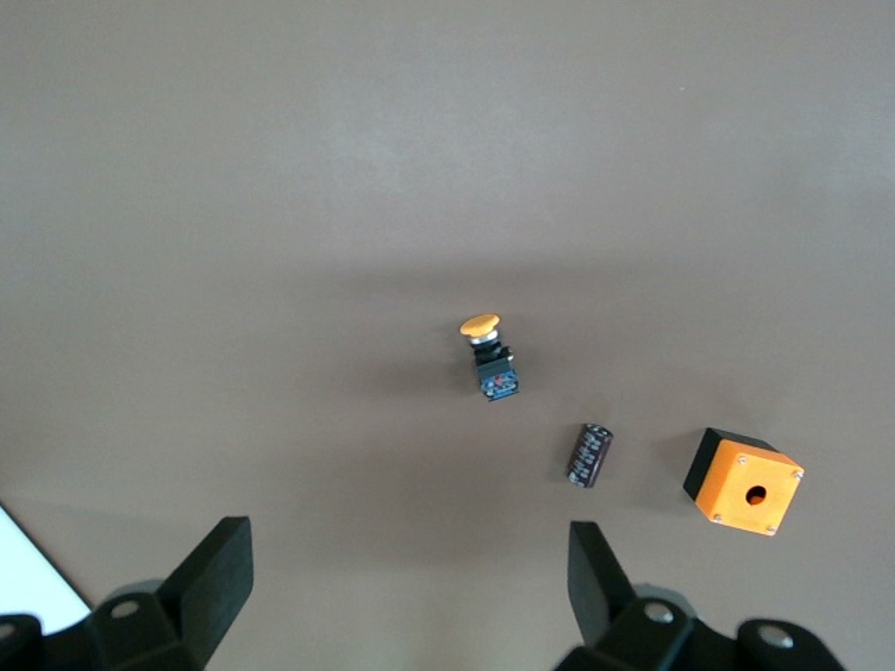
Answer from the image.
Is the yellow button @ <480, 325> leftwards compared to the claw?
no

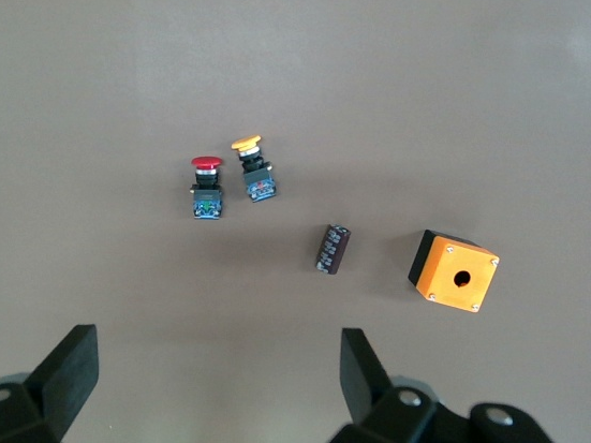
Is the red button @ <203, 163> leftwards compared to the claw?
yes

